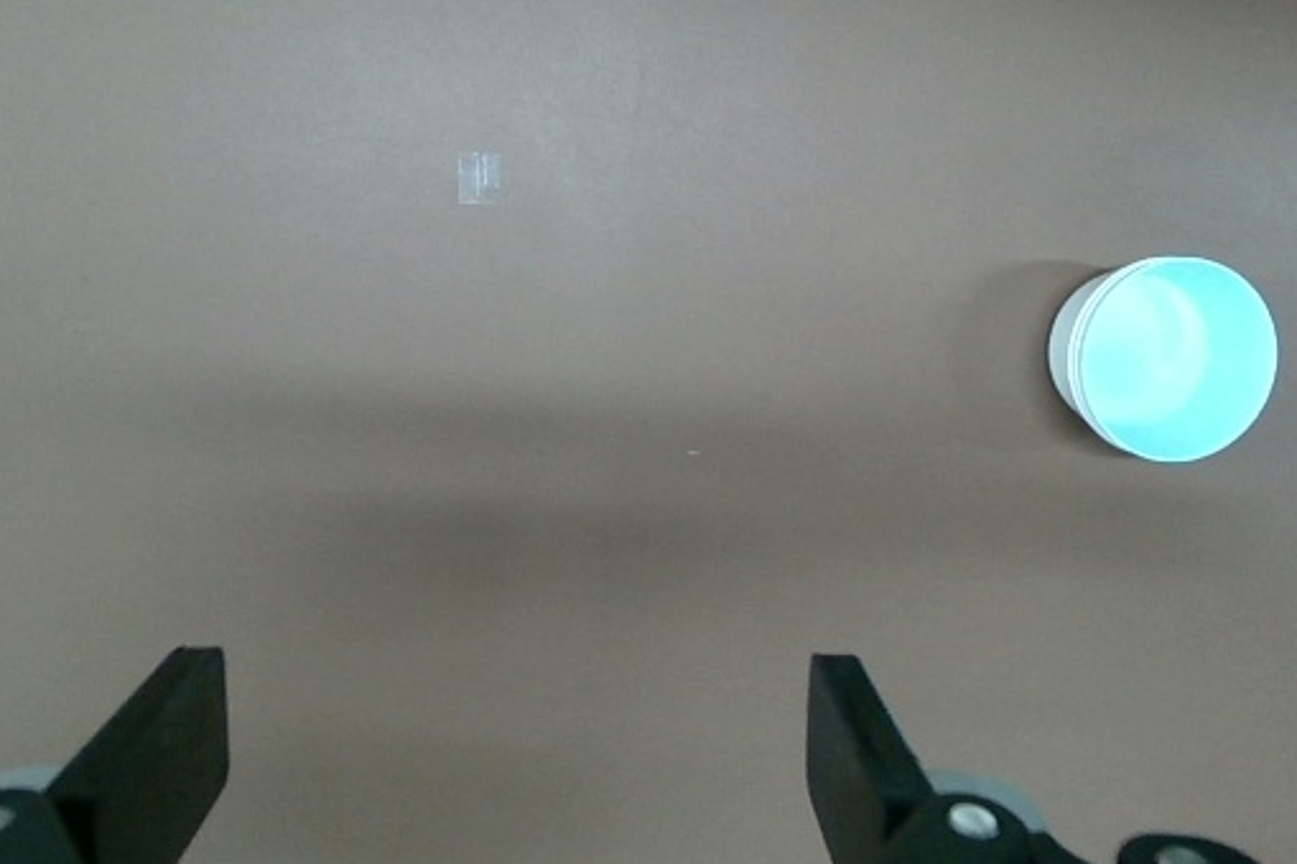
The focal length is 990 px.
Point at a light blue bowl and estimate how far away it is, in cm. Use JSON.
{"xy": [1168, 340], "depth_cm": 61.0}
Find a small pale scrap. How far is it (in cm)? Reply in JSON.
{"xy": [477, 166], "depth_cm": 58.4}
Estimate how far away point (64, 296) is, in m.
0.57
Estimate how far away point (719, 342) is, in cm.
60.1
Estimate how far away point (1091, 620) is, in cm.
63.1
